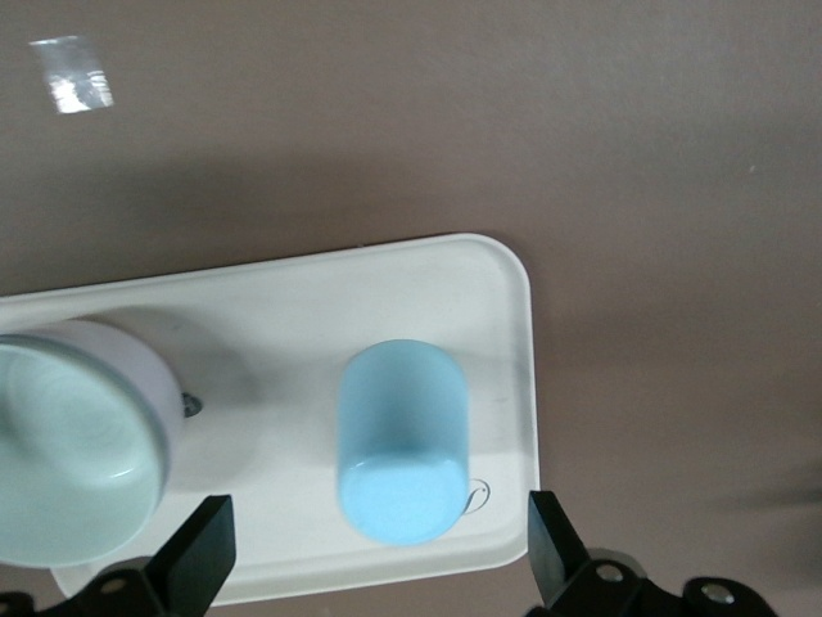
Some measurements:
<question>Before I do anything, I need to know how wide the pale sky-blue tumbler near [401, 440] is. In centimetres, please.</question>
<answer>5.7 centimetres.</answer>
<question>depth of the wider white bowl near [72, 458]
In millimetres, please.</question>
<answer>273 millimetres.</answer>
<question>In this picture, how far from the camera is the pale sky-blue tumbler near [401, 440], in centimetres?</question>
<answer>19.9 centimetres.</answer>
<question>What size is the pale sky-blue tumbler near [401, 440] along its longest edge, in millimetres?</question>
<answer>101 millimetres.</answer>
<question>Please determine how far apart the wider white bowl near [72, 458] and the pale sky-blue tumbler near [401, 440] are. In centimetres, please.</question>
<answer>20.1 centimetres.</answer>
